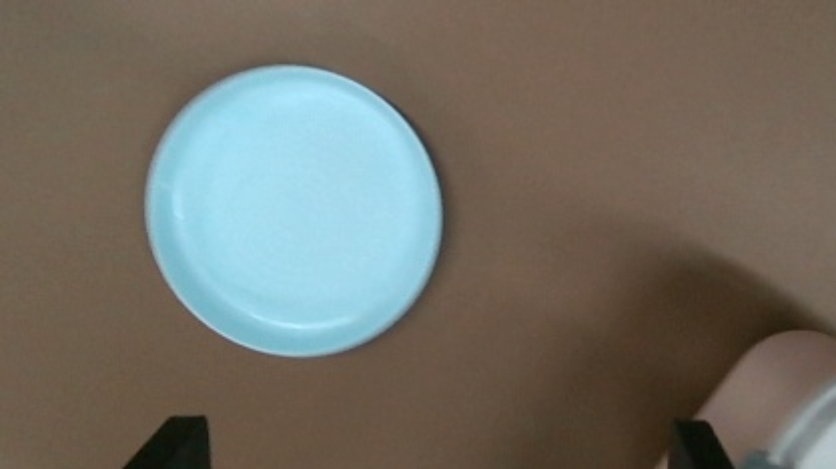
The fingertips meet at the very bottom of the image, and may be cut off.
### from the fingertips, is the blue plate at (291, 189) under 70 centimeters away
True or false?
True

